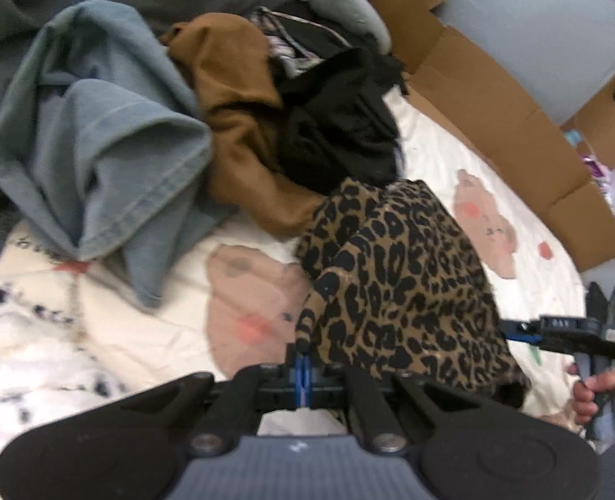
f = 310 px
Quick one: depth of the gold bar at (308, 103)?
The camera can't see the gold bar from here.
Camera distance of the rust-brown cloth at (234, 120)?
Roughly 254 mm.
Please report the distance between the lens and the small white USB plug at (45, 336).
I can't tell, because I don't see any small white USB plug.
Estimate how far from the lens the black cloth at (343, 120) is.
I'd estimate 307 mm.
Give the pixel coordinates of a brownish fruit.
I don't see any brownish fruit in this image.
